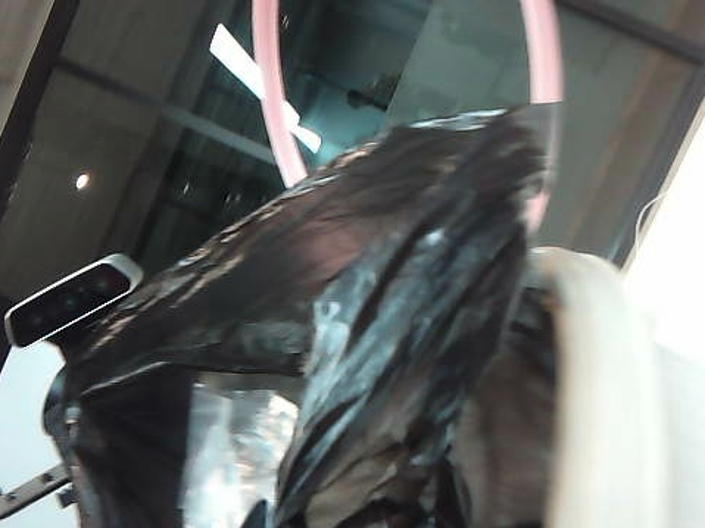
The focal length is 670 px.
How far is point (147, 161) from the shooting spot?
309.3 centimetres

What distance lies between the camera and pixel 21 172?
3.018m

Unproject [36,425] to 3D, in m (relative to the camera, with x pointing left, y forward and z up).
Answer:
(0.567, 1.195, -0.290)

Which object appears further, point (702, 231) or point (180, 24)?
point (180, 24)

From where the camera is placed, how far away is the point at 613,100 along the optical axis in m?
2.861

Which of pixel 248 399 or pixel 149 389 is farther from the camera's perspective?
pixel 149 389

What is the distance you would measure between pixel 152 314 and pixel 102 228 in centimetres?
305.8

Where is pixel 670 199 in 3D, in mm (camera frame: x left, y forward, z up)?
(-370, 792, 75)

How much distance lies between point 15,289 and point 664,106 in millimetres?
3001

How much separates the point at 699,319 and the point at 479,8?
2518 millimetres

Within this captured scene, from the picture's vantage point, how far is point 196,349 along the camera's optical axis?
25.1cm

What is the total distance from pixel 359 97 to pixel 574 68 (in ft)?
3.000

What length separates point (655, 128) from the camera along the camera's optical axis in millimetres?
2877

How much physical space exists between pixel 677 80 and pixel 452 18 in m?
0.977

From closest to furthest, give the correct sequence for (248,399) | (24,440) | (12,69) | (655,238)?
1. (248,399)
2. (655,238)
3. (24,440)
4. (12,69)

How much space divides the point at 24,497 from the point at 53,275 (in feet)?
9.738

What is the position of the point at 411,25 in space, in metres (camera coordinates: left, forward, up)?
(-0.255, 2.909, 1.035)

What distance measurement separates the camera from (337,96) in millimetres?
2979

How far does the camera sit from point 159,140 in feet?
10.100

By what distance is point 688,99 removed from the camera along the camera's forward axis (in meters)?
2.819

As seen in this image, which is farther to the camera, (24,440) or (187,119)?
(187,119)

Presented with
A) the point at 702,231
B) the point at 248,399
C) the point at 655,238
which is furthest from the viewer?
the point at 655,238

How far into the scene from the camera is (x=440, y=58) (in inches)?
113.71
